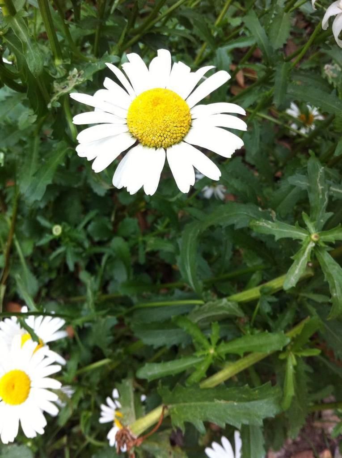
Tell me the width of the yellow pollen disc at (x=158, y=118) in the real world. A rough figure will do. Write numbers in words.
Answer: two centimetres
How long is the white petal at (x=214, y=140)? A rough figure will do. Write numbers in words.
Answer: two centimetres
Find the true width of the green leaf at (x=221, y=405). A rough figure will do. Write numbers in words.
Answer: two centimetres
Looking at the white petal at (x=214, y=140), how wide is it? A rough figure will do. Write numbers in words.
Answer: one centimetre
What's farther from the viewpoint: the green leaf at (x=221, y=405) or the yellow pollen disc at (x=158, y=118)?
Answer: the green leaf
